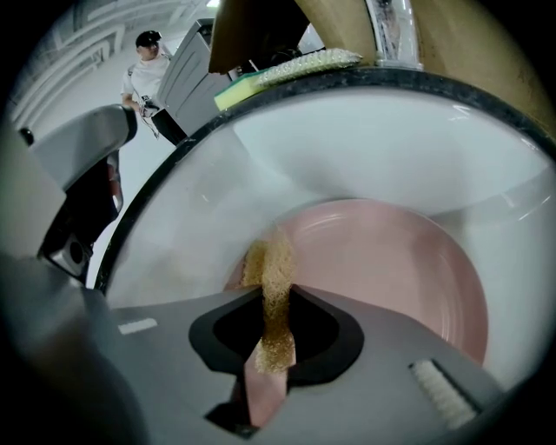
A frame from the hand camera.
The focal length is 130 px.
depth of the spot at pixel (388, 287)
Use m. It's 0.107m away.
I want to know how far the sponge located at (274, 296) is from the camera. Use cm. Depth: 9.1cm.
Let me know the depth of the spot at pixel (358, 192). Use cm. Maybe 14.4cm.
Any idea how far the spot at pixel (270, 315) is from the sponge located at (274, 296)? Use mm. Roughly 17mm in a straight line.
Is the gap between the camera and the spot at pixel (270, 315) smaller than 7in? yes
